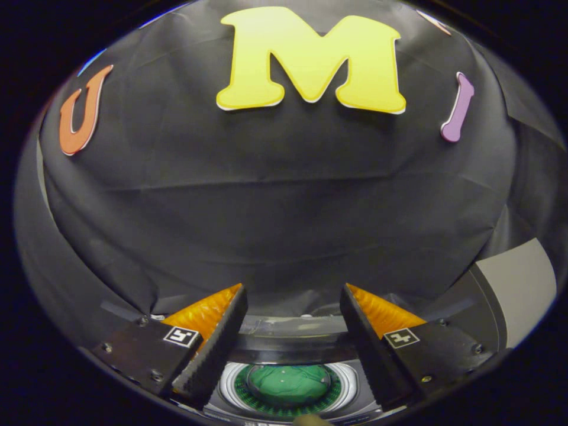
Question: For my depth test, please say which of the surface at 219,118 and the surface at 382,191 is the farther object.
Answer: surface at 382,191

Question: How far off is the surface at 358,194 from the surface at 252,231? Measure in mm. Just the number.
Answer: 271

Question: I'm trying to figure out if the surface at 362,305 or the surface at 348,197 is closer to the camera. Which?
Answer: surface at 362,305

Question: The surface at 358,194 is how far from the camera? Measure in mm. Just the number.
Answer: 421

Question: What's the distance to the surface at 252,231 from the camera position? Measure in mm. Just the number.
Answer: 453

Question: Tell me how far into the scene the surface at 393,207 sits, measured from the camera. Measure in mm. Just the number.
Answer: 453

